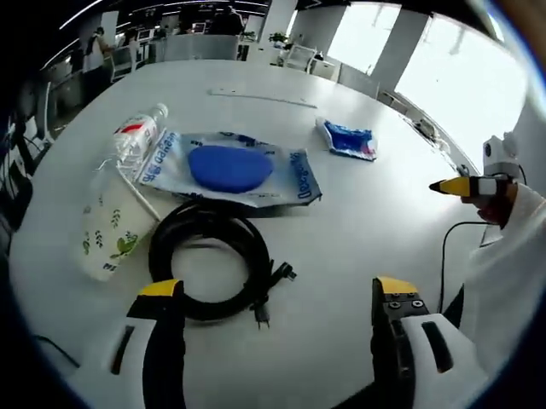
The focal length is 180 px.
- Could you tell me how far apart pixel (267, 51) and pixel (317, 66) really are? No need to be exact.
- 0.93 metres
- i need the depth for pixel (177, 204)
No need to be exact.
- 0.17 metres
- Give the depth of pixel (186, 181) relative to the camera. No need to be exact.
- 0.18 metres
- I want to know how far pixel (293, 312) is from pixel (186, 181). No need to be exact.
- 0.17 metres
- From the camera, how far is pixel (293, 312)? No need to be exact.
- 0.14 metres
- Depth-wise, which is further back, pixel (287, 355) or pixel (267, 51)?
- Pixel (267, 51)
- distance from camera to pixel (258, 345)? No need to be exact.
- 0.11 metres
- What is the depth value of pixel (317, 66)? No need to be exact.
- 2.48 metres
